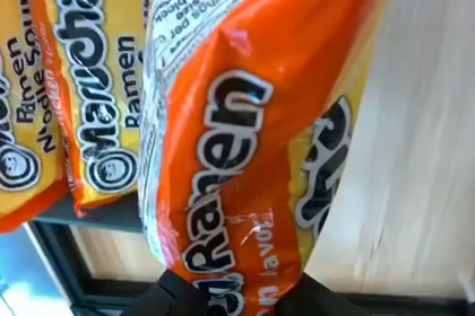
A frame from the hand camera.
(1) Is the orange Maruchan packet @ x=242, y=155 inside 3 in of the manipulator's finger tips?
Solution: yes
